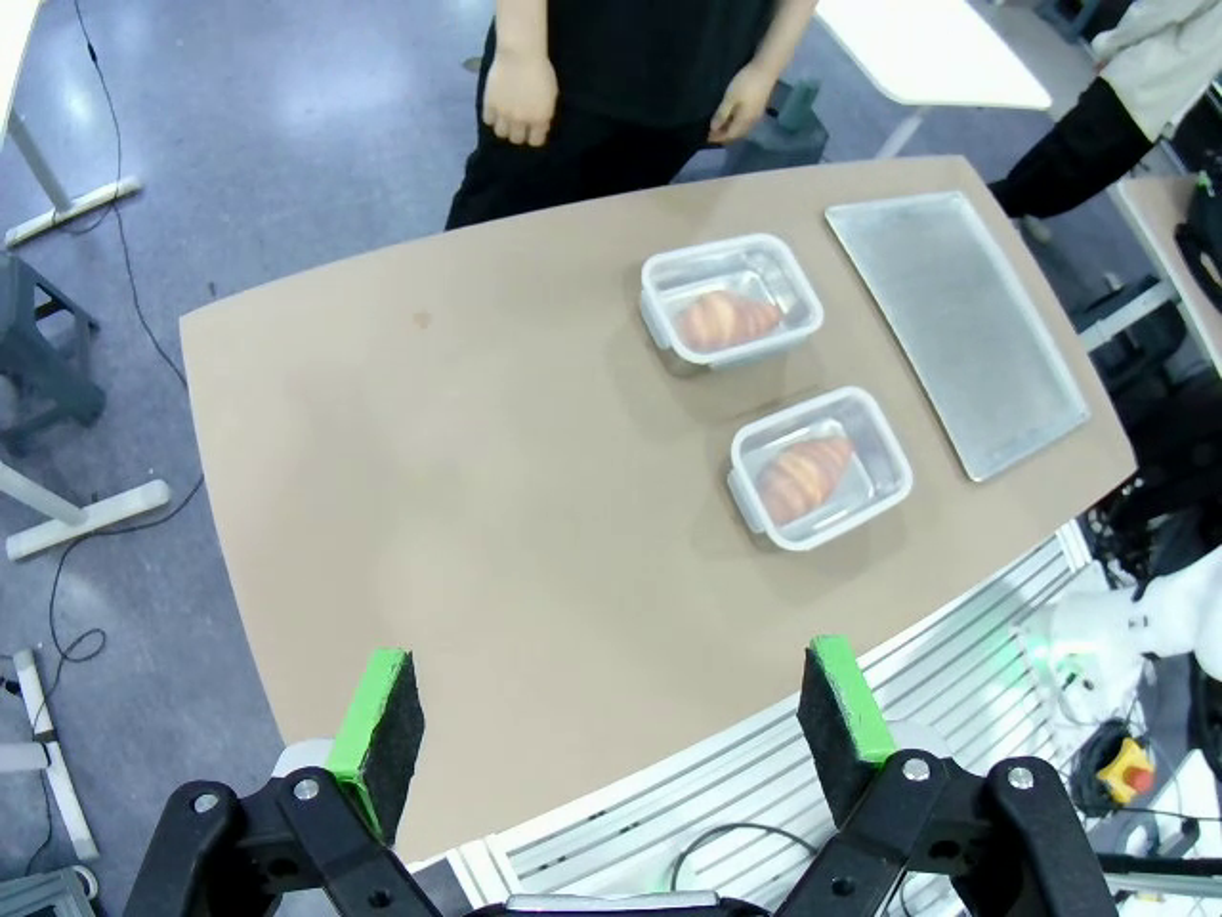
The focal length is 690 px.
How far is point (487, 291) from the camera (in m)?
0.718
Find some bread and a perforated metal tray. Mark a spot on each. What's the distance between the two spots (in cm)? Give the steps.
Bread: pixel (799, 482), depth: about 67.6 cm
Perforated metal tray: pixel (990, 367), depth: about 84.8 cm
Offset in the image plane: about 36.6 cm
Depth offset = 84.8 - 67.6 = 17.2 cm
Straight-line distance = sqrt(offset in the image plane^2 + depth offset^2) = sqrt(36.6^2 + 17.2^2) = 40.4 cm
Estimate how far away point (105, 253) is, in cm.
150.3
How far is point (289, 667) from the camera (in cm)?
56.2
